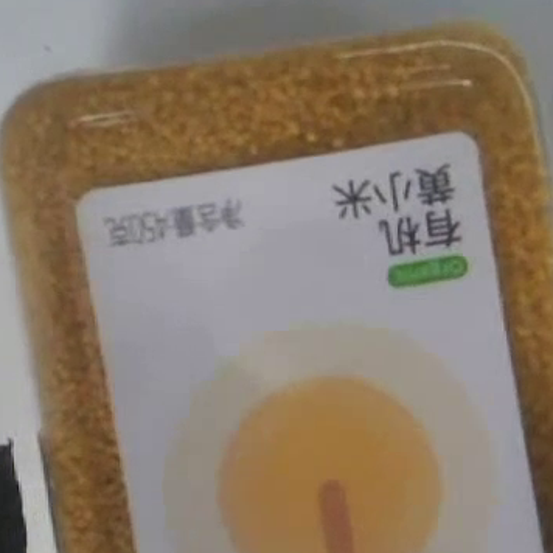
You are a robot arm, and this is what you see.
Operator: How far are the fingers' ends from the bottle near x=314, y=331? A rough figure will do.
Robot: Around 3 cm
